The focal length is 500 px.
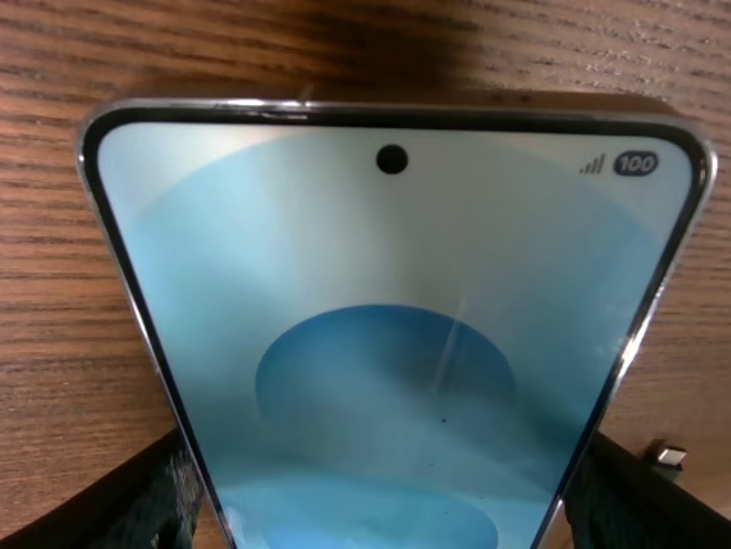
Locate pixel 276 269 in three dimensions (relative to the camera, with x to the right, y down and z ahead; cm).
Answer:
(-1.1, -0.1, 6.2)

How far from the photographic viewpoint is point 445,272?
62 mm

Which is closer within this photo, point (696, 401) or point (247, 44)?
point (247, 44)

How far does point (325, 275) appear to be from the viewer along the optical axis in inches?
2.48

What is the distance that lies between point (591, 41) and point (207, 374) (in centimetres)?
7.5

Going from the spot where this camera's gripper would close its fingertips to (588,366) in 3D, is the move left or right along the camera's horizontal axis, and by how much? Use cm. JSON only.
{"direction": "right", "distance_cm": 3.0}

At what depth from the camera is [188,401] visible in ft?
0.249

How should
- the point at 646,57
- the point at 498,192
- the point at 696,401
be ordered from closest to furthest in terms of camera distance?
the point at 498,192
the point at 646,57
the point at 696,401

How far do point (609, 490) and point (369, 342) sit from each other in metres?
0.044

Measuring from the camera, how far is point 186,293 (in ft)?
0.212

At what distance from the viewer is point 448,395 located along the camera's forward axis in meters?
0.075

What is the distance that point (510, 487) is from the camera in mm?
87

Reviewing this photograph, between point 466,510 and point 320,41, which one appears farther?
point 466,510

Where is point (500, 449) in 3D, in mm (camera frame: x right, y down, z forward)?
(23, 29, 81)

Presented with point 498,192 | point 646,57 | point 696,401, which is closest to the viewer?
point 498,192

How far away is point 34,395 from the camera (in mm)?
84

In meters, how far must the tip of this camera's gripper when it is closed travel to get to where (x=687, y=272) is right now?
0.081

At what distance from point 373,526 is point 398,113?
7.7 centimetres

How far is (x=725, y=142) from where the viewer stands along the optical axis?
0.090 metres

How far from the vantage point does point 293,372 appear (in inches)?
2.88

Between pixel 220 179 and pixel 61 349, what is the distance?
46 mm

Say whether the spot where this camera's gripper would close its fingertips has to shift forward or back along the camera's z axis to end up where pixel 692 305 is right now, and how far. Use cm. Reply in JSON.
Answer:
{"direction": "forward", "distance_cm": 2.4}

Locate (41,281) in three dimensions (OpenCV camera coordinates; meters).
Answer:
(-0.046, 0.001, 0.072)

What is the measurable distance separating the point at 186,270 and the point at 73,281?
2.3 centimetres

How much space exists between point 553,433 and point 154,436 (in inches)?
2.89

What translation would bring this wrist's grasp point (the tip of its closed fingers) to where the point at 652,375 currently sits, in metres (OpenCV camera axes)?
(0.077, -0.006, 0.039)

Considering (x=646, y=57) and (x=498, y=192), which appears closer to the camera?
(x=498, y=192)
